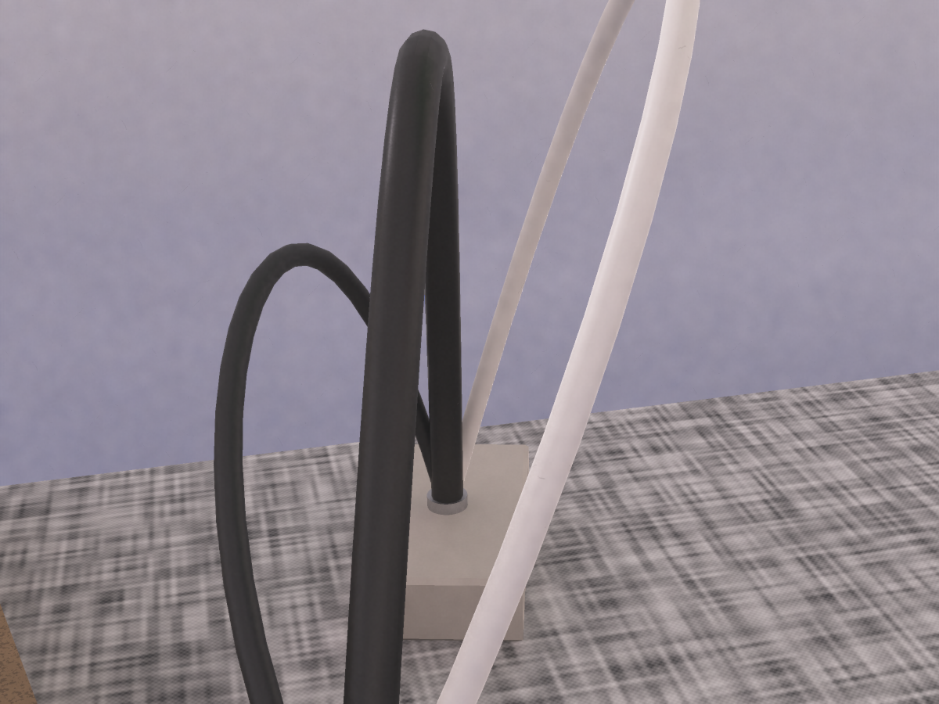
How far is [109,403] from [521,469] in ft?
1.448

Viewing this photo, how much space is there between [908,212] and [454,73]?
374mm

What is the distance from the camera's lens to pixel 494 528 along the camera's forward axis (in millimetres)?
529

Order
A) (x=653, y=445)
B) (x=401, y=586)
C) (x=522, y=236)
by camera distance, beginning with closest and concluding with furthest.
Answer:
(x=401, y=586) → (x=522, y=236) → (x=653, y=445)

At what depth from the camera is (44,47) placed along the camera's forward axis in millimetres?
821

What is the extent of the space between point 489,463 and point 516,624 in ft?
0.323

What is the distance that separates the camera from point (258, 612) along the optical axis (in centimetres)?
32.2

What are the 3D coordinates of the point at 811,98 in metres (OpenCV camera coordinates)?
(0.248, -0.184, 0.947)

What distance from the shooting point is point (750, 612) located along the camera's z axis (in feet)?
1.698

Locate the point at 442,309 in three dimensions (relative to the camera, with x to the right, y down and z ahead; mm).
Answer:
(-10, -16, 481)

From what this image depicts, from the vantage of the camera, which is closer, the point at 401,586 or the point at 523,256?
the point at 401,586

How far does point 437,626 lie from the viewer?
1.647 ft

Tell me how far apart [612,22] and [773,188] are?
0.572 meters

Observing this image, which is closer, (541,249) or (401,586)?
(401,586)

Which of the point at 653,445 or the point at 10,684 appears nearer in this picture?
the point at 10,684

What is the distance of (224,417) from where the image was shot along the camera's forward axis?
0.350m

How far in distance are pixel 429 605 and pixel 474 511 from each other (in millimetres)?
55

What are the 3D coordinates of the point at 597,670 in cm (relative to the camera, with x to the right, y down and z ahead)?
(4.8, 11.9, 48.6)

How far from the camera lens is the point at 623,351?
99.1 cm

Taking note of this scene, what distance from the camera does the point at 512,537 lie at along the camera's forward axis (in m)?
0.271

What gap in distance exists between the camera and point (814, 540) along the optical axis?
1.859 feet

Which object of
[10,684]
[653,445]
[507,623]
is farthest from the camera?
[653,445]

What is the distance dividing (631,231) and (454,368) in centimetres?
23.4
